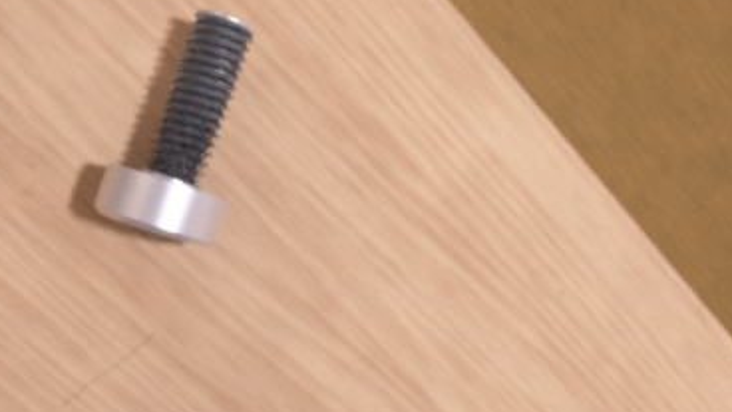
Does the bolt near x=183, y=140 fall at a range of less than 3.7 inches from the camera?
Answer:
nope
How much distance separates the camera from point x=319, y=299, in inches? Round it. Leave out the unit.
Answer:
9
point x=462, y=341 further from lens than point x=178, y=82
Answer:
yep
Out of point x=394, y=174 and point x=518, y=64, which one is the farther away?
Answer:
point x=518, y=64
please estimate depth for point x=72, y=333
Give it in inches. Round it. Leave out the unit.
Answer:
9
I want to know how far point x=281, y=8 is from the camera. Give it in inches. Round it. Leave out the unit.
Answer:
9
